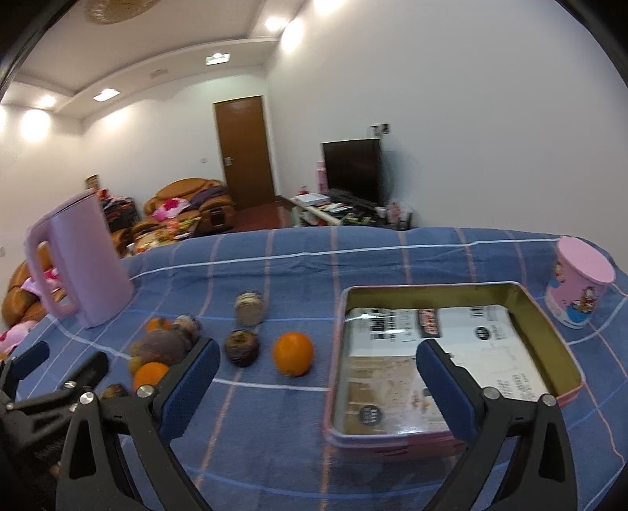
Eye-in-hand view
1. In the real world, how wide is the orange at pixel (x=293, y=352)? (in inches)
About 1.4 in, judging by the image.
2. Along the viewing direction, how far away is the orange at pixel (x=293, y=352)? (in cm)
About 19.5 cm from the camera.
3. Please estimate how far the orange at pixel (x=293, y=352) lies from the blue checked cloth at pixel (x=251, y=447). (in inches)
The distance is about 3.5 in.
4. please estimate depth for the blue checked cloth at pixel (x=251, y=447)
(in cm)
13.9 cm or so.
